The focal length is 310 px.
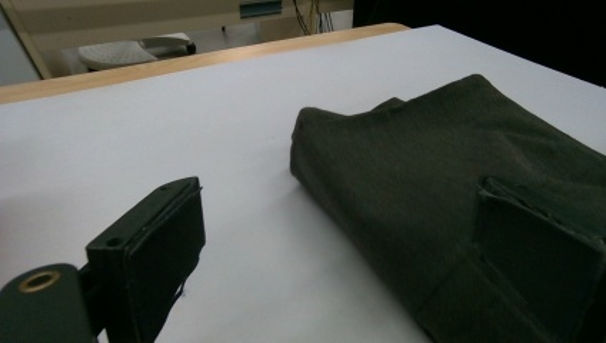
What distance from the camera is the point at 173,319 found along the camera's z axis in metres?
0.16

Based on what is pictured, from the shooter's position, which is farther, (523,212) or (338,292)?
(338,292)

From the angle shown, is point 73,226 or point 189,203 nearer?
point 189,203

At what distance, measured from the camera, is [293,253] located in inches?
7.72

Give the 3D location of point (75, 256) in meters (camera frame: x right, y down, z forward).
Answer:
(-0.140, 0.052, 0.188)

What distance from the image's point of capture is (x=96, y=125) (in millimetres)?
291

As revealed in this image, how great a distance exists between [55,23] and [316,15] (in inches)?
43.38

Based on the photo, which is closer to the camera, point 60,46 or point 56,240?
point 56,240

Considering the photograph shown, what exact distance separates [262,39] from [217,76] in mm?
1872

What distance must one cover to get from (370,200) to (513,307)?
0.08m

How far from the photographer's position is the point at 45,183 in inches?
9.13

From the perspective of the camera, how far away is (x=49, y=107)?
30.8 cm

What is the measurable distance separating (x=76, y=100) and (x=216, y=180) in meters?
0.20

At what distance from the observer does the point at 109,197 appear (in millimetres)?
224

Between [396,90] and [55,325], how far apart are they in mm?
370

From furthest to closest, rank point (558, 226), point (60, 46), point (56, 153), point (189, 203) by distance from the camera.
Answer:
point (60, 46) → point (56, 153) → point (189, 203) → point (558, 226)

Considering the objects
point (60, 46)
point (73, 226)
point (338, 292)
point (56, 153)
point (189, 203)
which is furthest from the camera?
point (60, 46)

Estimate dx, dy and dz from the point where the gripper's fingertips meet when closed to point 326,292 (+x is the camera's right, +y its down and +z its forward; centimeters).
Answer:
(0.4, 6.2, 6.4)

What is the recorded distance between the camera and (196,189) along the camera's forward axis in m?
0.09

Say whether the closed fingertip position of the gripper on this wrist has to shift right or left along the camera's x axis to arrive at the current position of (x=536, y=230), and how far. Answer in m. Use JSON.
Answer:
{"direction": "right", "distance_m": 0.045}

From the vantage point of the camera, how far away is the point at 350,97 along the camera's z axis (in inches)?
13.71

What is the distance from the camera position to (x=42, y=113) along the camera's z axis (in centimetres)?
30.0

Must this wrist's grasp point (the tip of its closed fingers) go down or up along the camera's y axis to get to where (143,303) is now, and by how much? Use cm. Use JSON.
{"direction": "down", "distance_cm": 2.1}

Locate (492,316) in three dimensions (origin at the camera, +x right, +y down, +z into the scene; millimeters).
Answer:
(86, 66, 141)

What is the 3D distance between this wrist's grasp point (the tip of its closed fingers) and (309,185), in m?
0.10

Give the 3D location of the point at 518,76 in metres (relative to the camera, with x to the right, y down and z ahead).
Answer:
(0.288, -0.128, 0.413)

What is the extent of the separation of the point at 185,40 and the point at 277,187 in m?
1.94
